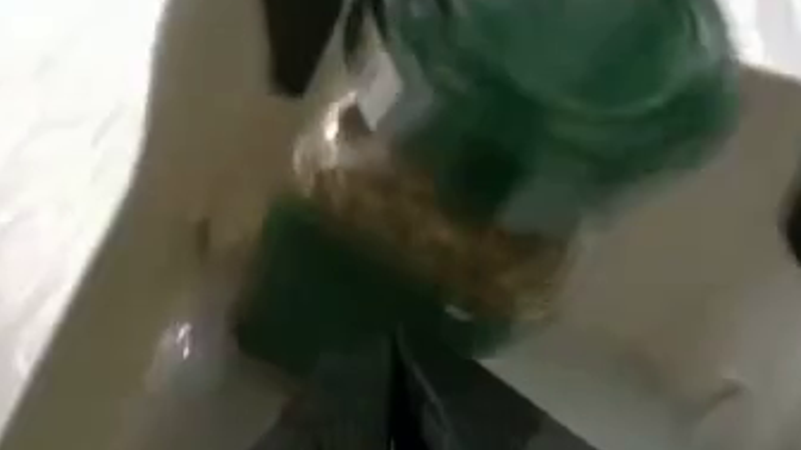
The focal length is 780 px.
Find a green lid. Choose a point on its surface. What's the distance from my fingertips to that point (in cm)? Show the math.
Where the fingertips would meet: pixel (396, 357), depth ≈ 11.0 cm
Green lid: pixel (544, 10), depth ≈ 8.9 cm
Forward = object depth - fingertip depth = 8.9 - 11.0 = -2.1 cm
Right of the fingertips ≈ 1.5 cm
Down from the fingertips ≈ -4.4 cm
Total distance = √(forward² + right² + down²) = √((-2.1)² + 1.5² + (-4.4)²) = 5.1 cm
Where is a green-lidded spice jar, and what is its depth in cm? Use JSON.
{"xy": [544, 84], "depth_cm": 8.4}
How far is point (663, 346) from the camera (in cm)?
18.7
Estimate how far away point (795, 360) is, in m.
0.162
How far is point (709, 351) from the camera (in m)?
0.180
